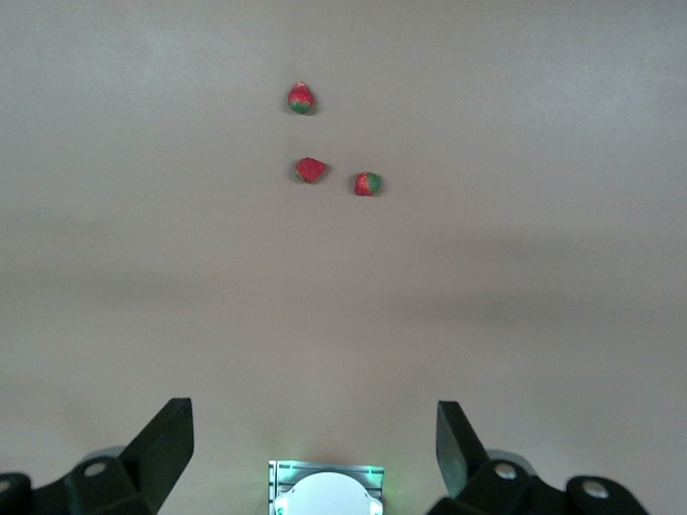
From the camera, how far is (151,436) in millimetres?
122

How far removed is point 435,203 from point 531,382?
0.333 m

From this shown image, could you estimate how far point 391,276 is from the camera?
1.971 ft

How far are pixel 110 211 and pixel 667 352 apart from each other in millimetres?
853

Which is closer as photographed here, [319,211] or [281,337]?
[319,211]

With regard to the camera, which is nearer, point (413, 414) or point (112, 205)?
point (112, 205)

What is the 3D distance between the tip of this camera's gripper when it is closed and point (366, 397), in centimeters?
52.8

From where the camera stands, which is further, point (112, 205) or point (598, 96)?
point (112, 205)

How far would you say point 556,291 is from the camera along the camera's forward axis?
0.606 meters

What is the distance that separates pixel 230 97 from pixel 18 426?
0.647 metres

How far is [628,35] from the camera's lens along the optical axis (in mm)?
504

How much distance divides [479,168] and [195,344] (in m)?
0.488

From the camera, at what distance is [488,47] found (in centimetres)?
50.8

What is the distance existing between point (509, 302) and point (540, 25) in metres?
0.366

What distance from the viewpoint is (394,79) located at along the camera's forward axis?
0.521 meters

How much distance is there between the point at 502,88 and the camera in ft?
1.717

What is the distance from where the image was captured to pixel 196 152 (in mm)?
549

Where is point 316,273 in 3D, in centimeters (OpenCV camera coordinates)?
(-4.3, 2.0, 60.0)

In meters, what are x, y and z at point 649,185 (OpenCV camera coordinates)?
(0.412, -0.101, 0.558)

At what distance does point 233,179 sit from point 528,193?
1.316 ft

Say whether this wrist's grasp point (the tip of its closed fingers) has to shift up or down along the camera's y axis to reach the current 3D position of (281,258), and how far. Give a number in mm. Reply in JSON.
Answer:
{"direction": "up", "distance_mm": 61}

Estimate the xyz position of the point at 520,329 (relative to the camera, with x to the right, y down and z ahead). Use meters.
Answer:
(0.263, 0.107, 0.626)

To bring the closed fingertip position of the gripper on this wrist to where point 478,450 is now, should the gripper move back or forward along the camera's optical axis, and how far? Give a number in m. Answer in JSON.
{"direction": "back", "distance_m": 0.048}

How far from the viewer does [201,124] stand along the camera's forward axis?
0.538 metres

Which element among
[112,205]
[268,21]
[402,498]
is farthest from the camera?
[402,498]

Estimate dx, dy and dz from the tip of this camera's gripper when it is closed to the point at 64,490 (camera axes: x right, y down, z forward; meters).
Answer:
(-0.058, -0.003, -0.062)

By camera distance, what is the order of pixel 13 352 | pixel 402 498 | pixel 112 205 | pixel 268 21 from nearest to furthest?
pixel 268 21
pixel 112 205
pixel 13 352
pixel 402 498
